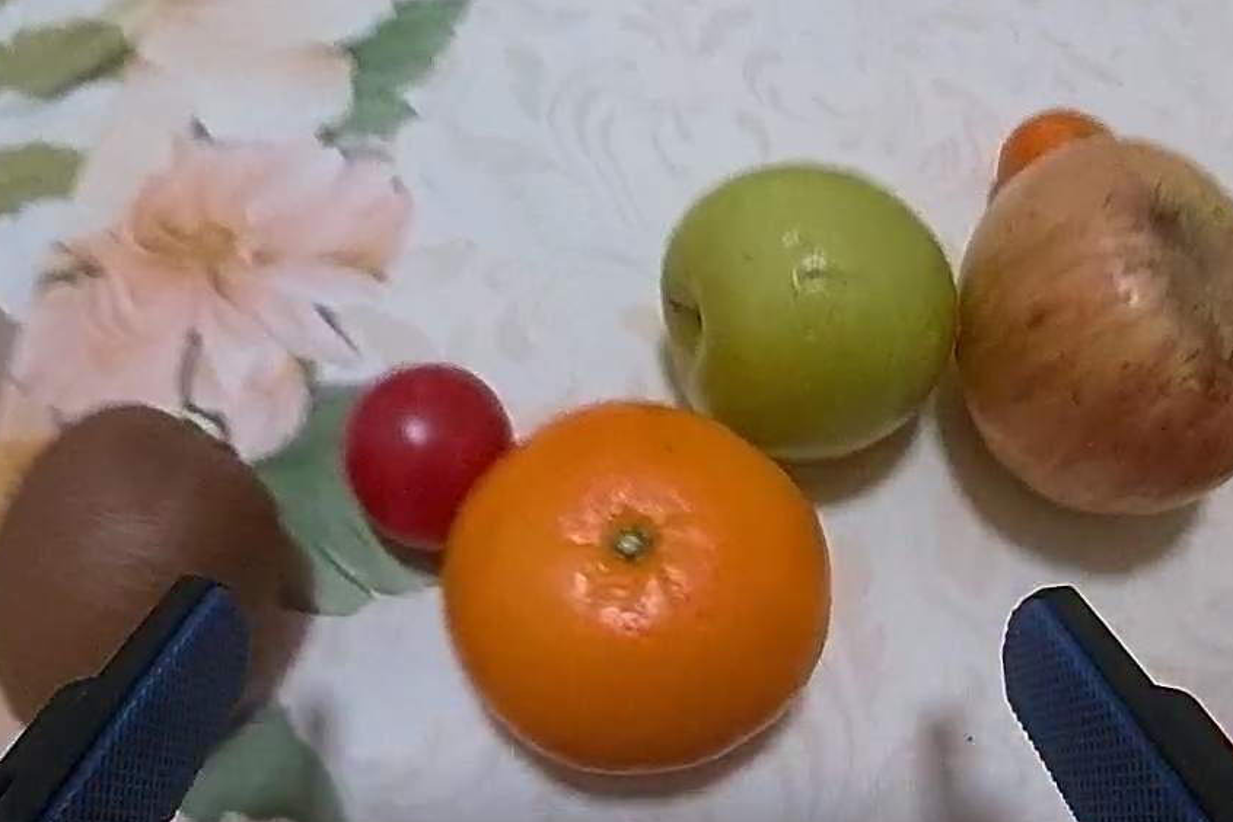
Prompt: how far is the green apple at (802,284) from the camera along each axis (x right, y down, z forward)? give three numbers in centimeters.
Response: (2.7, -0.8, 14.2)

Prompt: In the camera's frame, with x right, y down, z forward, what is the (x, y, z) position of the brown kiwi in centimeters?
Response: (-7.9, 2.6, 12.4)

